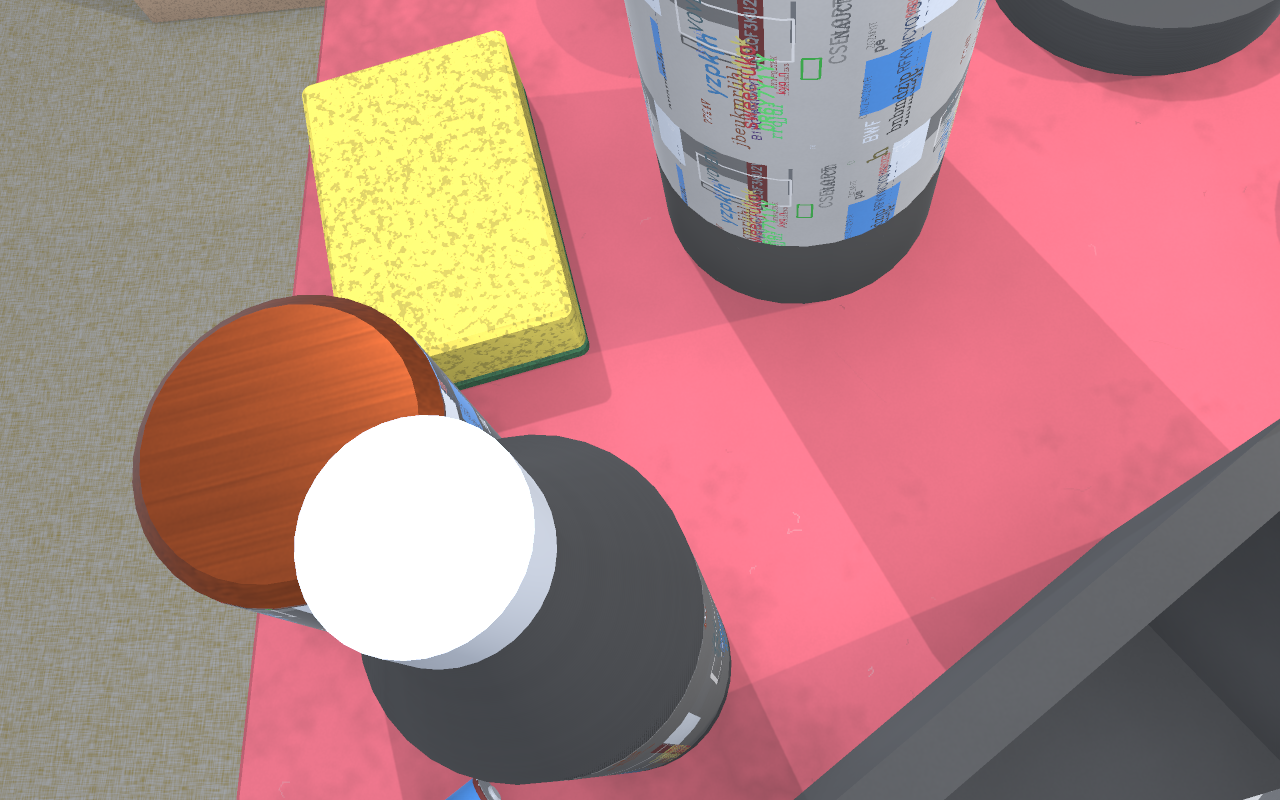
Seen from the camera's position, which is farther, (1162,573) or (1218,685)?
(1218,685)

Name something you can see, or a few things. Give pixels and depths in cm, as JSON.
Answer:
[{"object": "bottle", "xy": [476, 570], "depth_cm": 12.2}]

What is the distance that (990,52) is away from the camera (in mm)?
352

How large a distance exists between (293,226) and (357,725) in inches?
45.26

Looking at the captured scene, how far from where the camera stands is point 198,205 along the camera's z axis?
4.513 ft

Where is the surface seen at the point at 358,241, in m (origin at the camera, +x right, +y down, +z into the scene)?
(-0.087, -0.049, 0.320)

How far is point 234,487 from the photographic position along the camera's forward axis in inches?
7.96

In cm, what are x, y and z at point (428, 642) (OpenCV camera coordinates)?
(-2.5, 2.8, 12.0)

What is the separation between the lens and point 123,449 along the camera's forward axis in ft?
4.172

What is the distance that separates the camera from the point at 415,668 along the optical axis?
0.476ft

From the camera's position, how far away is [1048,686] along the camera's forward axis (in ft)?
0.569

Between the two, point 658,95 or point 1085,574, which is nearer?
point 1085,574

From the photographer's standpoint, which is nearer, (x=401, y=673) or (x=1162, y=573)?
(x=401, y=673)

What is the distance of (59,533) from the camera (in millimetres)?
1246

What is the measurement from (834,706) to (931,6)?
0.607ft

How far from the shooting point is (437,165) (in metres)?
0.326

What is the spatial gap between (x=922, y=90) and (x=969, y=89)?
0.124m

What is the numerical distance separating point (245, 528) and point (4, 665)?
1.234 m
